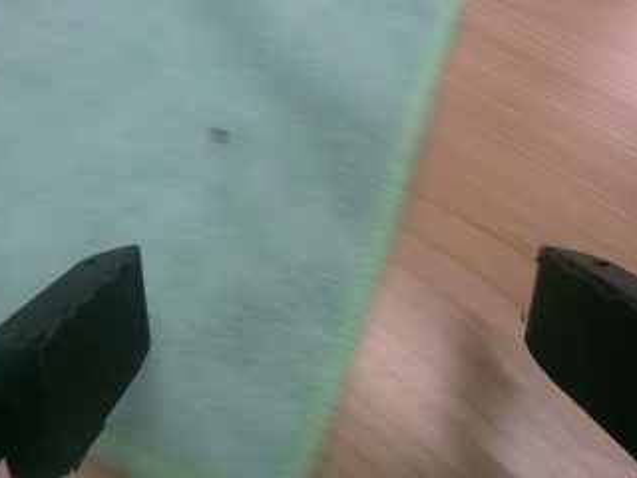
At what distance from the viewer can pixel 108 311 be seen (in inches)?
2.94

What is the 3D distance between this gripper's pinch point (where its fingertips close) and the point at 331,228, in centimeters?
2.0

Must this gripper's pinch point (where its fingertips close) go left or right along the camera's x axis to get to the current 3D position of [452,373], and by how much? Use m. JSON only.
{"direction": "right", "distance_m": 0.031}

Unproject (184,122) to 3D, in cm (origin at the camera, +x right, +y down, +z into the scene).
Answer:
(-4.7, -4.0, 14.8)

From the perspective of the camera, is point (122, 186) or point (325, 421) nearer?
point (325, 421)

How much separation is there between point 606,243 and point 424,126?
6.5 centimetres

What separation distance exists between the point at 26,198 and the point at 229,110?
0.072 m

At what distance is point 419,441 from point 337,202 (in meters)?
0.069

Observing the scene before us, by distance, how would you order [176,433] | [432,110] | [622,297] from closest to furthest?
[622,297] → [176,433] → [432,110]

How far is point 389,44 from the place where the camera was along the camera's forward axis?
0.166 metres

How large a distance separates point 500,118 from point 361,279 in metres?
0.078

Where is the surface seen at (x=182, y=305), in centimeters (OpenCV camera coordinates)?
(-3.8, 1.9, 11.9)

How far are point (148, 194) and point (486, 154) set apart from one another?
110 millimetres

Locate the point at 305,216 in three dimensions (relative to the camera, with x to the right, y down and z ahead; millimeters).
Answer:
(-4, -7, 132)

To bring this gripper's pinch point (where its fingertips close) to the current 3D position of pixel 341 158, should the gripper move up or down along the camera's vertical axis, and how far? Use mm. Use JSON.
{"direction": "up", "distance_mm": 33}

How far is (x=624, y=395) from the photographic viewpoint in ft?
0.235

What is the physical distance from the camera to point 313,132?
146 millimetres

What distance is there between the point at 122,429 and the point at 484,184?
0.124m

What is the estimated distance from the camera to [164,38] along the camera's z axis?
0.167 metres

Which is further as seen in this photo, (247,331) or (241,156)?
(241,156)

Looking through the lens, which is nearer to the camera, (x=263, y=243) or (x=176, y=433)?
(x=176, y=433)

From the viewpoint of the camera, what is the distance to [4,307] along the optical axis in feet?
0.385

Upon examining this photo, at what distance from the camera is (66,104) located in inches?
5.93

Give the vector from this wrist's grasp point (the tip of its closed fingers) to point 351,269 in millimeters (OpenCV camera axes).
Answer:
(6, 2, 12)

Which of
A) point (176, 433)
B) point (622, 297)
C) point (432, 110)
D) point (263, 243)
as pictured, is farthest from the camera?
point (432, 110)

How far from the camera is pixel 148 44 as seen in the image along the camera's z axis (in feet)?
0.541

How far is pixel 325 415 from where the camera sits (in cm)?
10.8
